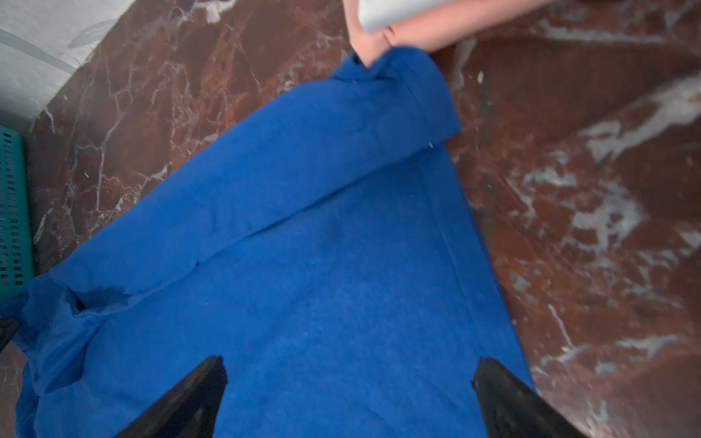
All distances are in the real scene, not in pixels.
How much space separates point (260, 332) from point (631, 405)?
21.9 centimetres

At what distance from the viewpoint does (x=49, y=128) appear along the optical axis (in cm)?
40.6

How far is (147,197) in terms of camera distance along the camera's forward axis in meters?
0.264

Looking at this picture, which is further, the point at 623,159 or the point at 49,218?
the point at 49,218

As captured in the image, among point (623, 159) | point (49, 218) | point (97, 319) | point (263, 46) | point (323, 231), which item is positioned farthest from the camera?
point (49, 218)

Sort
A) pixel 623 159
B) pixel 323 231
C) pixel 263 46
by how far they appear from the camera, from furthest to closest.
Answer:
1. pixel 263 46
2. pixel 323 231
3. pixel 623 159

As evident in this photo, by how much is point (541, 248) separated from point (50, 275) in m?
0.550

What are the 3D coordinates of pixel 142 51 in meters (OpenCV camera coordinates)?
(-0.245, -0.185, 0.301)

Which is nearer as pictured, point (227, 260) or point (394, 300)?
point (394, 300)

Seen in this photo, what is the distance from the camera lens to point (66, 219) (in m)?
0.366

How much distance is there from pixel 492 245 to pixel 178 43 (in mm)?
349

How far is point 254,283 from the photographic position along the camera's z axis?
0.211m

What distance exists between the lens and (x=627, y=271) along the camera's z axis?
12.1 cm

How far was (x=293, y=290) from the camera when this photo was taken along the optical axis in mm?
195

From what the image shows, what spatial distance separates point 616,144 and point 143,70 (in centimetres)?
42.7

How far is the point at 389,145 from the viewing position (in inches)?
6.37

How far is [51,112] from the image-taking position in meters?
0.405

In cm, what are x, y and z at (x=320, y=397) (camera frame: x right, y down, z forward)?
(-2.2, 12.0, 18.1)

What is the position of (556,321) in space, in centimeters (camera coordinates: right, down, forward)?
(10.4, 4.9, 13.0)

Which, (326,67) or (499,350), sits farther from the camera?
(326,67)

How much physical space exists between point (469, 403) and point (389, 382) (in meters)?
0.046

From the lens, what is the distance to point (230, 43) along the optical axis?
239mm

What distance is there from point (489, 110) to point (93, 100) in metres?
0.482
